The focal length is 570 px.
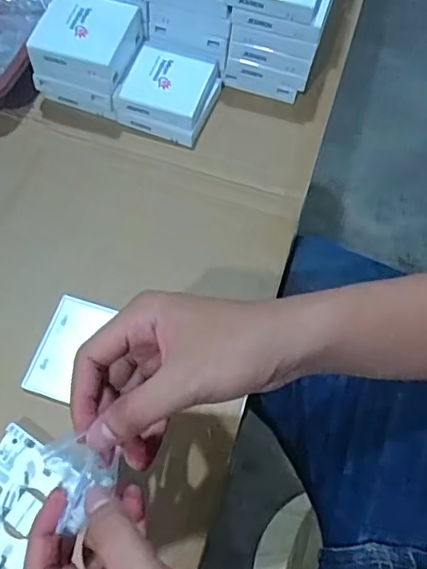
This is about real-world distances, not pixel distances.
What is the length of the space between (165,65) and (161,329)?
0.34 metres

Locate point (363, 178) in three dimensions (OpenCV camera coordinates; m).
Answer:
(0.381, -0.270, 1.452)

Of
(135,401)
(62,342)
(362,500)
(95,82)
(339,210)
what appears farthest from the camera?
(339,210)

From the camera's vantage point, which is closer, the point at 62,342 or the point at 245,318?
the point at 245,318

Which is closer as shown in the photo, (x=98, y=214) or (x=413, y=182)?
(x=98, y=214)

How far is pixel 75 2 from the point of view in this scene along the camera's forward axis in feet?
1.74

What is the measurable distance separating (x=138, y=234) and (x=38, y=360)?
6.14 inches

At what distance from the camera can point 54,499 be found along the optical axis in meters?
0.33

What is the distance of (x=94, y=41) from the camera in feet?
1.71

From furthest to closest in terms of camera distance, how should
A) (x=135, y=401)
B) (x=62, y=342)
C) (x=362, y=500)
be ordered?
(x=62, y=342)
(x=362, y=500)
(x=135, y=401)

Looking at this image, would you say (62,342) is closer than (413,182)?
Yes

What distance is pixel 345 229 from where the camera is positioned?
1378 millimetres

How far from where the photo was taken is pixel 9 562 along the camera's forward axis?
409mm

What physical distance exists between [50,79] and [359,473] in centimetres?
45.0

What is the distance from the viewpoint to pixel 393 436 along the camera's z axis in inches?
16.84

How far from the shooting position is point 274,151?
1.906 ft

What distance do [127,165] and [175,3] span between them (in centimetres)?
16.4

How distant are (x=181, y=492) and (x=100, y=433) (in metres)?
0.15

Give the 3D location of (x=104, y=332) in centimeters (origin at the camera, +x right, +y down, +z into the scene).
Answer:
(-6.4, 2.8, 33.4)

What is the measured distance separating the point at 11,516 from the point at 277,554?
0.79 metres

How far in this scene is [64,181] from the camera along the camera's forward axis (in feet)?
1.82

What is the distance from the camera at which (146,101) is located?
0.55m

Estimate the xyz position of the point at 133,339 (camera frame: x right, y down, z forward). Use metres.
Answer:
(-0.046, 0.031, 0.331)
